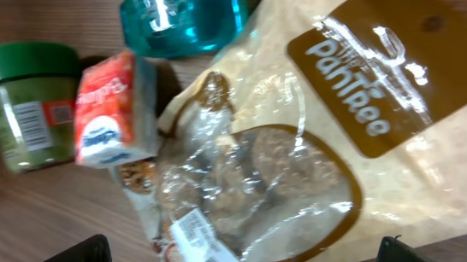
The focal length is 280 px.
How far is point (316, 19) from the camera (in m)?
0.138
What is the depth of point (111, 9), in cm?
21.5
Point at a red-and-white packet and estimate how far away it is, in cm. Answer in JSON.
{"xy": [115, 127], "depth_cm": 17.0}
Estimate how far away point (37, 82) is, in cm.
18.4
